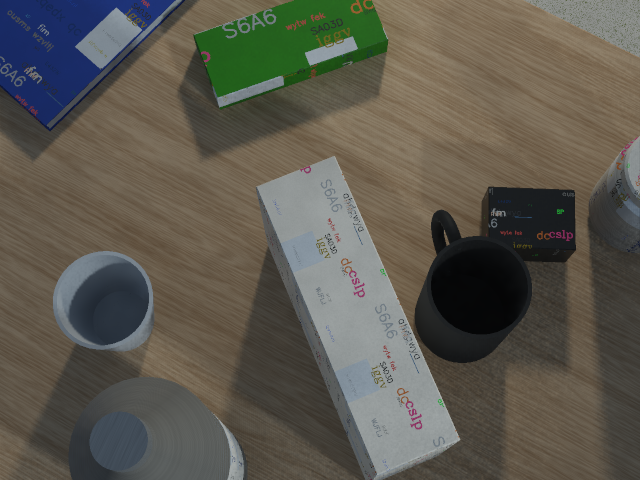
Depth check: which is nearer the camera, the mug @ <470, 294> or the box @ <354, 321>? Use a full sentence.

Checking the mug @ <470, 294> against the box @ <354, 321>, the one with less depth is the box.

Could you estimate how far the bottle @ <152, 436> is from the camera? Tell me briefly.

The z-distance from the camera to the bottle @ <152, 436> is 575mm.

Find the distance between the mug @ <470, 294> and the bottle @ <152, 436>. Tell me briefly.

distance from the mug @ <470, 294> to the bottle @ <152, 436> is roughly 384mm

please estimate depth for pixel <335, 266>
Tell me briefly.

The estimated depth of pixel <335, 266> from the camera is 737mm.

What is the true 3D distance from the box @ <354, 321> to pixel <360, 39>? Use a full sentence.

Taking depth into account, the box @ <354, 321> and pixel <360, 39> are 301mm apart.

What is the direct line distance between pixel <135, 365> and pixel <152, 378>? Tell me briefly.

Between pixel <135, 365> and pixel <152, 378>, the distance is 244mm.

Is pixel <297, 221> farther from the camera than pixel <135, 365>, or is it the other way around? Use a full sentence.

In terms of distance to the camera, between pixel <297, 221> and pixel <135, 365> the larger belongs to pixel <135, 365>.

